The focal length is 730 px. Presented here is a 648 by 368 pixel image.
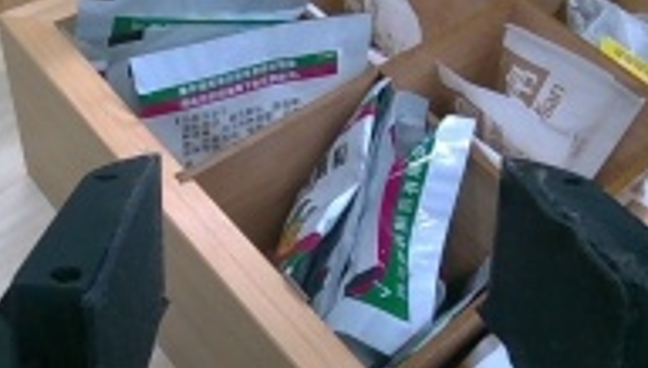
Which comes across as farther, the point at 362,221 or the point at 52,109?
the point at 52,109

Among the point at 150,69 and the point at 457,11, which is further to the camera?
the point at 457,11

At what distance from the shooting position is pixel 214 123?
0.202 meters

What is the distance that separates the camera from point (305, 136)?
0.208 meters

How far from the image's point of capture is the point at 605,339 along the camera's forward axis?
78 mm

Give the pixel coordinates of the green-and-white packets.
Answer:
[383,224]

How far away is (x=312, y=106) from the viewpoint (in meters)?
0.203

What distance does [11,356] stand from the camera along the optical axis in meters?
0.065

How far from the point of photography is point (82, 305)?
0.071 metres

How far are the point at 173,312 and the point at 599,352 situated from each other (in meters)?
0.145

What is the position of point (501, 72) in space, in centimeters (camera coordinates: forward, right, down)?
(25.5, 6.0, -3.8)

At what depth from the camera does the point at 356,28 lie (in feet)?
0.684

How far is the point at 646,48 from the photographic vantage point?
28.0 centimetres

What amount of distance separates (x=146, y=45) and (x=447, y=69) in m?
0.096

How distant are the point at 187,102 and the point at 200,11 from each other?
34 mm

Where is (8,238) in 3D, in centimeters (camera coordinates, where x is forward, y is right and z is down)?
(24.5, -10.9, 1.9)

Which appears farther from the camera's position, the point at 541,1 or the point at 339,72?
the point at 541,1

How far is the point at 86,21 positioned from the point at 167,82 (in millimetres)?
34
